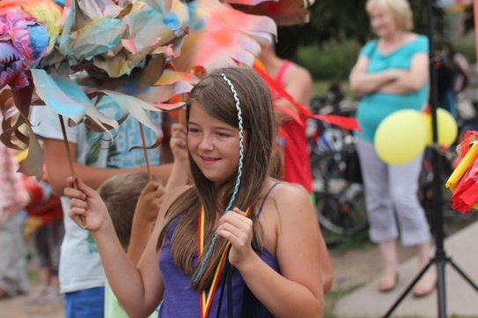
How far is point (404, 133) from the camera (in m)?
9.73
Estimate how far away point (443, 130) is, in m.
10.06
